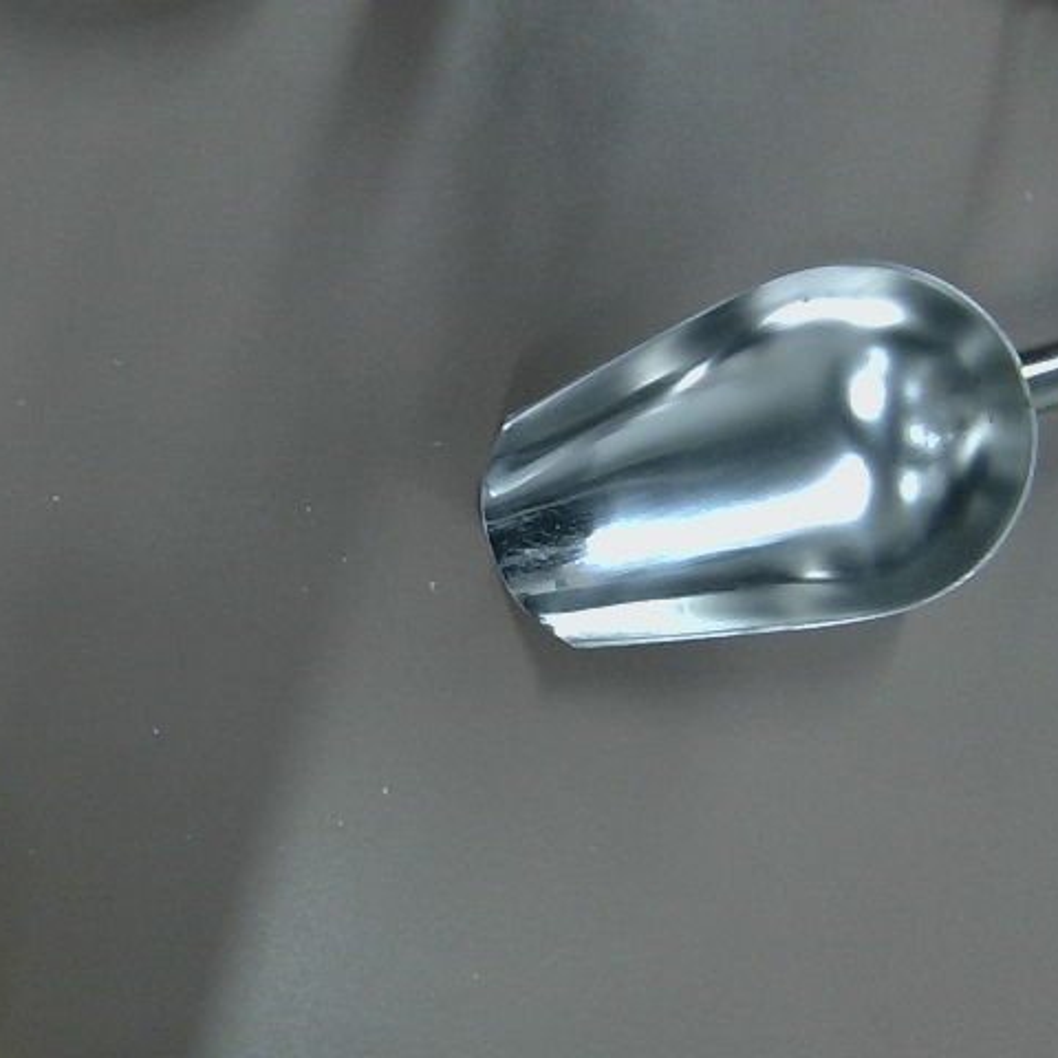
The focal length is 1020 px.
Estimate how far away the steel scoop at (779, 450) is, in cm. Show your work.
Physical size ≈ 15.0 cm
Opposite edges: (486, 479), (1035, 425)
Size in pixels = √((1035 - 486)² + (479 - 425)²) = 552 px
Depth = focal length × physical size / size in pixels = 1020 × 15.0 / 552 = 27.7 cm
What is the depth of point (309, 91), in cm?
31.0
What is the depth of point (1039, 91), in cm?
32.2
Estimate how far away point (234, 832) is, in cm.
30.5
